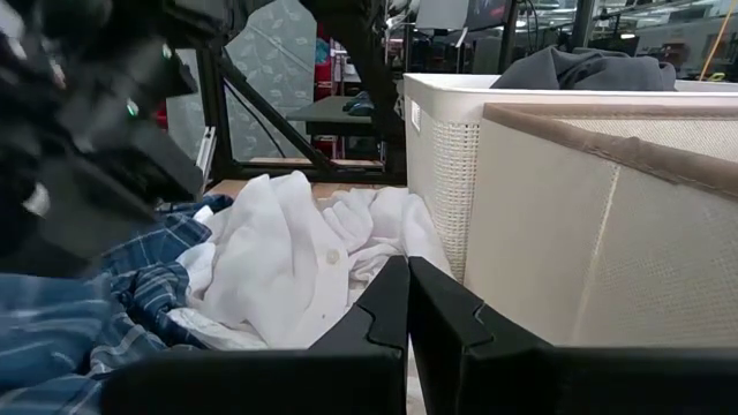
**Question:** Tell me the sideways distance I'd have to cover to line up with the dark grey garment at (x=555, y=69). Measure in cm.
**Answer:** 17.0 cm to the right.

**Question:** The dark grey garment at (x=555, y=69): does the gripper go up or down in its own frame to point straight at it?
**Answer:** Up.

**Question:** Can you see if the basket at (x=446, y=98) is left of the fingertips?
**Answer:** Nope.

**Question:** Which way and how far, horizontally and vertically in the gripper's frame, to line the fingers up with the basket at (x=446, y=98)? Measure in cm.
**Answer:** 4.4 cm to the right / 3.6 cm up.

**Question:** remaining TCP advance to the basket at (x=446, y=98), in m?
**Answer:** 0.185 m.

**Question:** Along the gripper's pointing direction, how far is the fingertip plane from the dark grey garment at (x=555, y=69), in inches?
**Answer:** 11.5 in.

